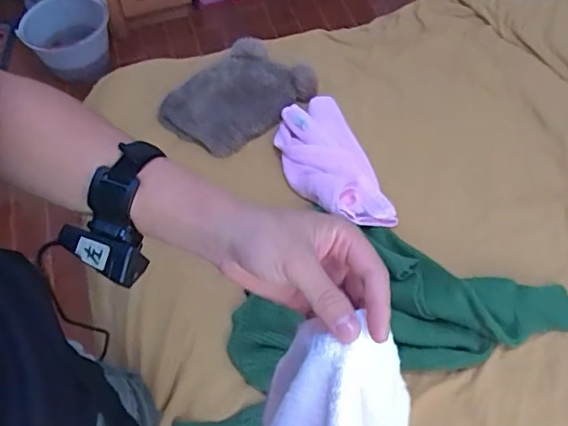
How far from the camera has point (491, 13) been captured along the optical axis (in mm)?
1304

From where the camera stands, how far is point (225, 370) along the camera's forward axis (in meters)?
0.931

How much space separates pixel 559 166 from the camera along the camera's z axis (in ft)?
3.696

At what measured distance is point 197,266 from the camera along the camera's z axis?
3.355ft

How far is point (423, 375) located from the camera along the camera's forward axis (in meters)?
0.883

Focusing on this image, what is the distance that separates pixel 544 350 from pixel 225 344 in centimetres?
51.3

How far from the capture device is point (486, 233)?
3.510 feet

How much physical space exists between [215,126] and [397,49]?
487 millimetres

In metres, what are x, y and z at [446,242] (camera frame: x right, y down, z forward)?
(0.306, 0.056, 1.074)

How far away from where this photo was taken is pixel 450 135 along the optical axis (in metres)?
1.232

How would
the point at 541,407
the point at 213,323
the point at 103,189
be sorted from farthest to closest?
the point at 213,323 > the point at 541,407 > the point at 103,189

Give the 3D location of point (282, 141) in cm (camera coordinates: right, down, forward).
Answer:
(-0.4, -14.1, 110.7)

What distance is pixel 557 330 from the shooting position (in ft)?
3.014

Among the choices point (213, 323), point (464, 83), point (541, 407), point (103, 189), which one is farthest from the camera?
point (464, 83)

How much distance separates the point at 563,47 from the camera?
4.111 feet

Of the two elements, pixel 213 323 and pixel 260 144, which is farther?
pixel 260 144

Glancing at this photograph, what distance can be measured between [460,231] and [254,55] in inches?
22.43

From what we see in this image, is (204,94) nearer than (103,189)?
No

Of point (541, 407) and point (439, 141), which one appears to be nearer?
point (541, 407)

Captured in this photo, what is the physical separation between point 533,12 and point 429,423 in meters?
0.940

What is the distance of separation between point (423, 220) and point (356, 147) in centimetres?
19.5

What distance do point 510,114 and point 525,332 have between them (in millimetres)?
520

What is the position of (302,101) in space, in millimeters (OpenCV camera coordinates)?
(40, -240, 1220)
